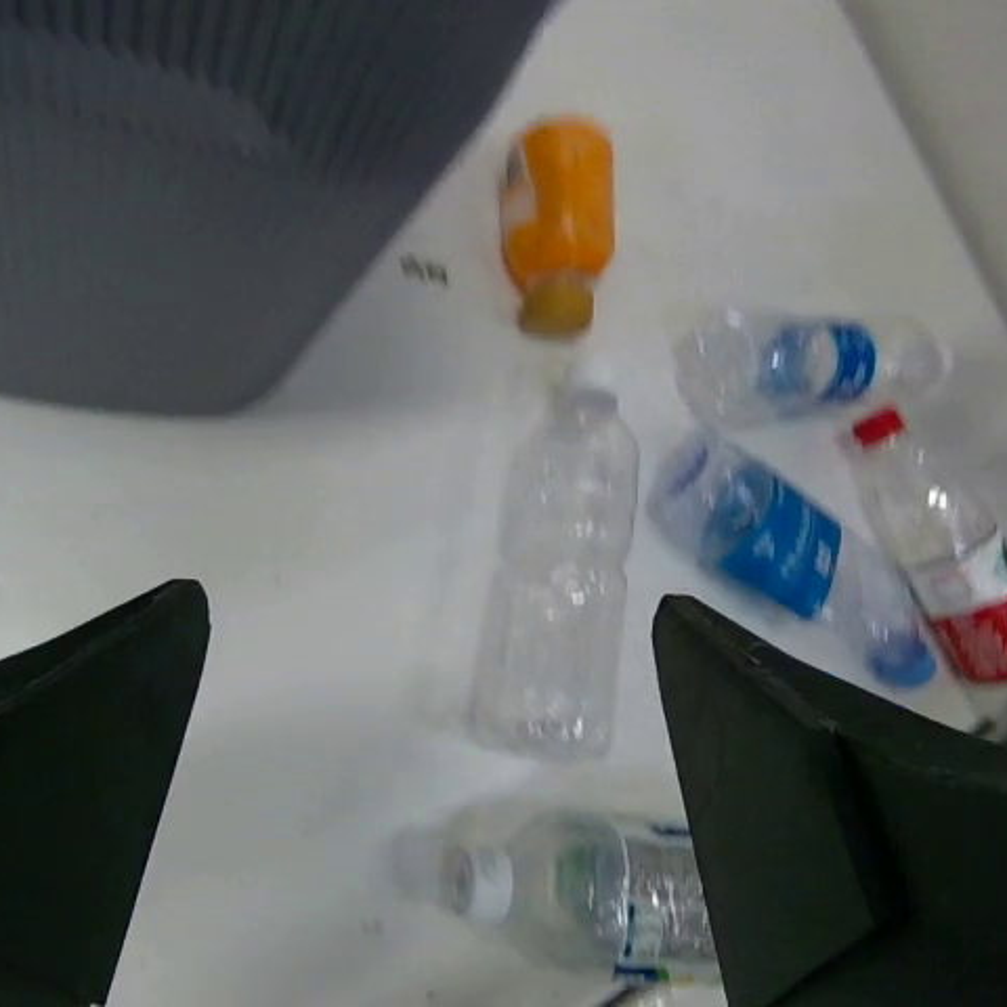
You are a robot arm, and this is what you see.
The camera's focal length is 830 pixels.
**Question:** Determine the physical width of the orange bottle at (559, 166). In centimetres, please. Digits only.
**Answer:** 6.3

